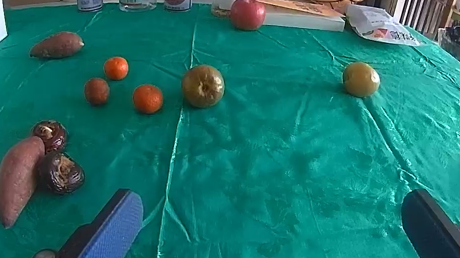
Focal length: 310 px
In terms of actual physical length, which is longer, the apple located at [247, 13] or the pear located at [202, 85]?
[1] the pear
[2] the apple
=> [2] the apple
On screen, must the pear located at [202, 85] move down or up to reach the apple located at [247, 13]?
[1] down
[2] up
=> [2] up
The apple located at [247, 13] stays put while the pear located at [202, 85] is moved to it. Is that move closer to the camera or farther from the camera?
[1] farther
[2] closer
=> [1] farther
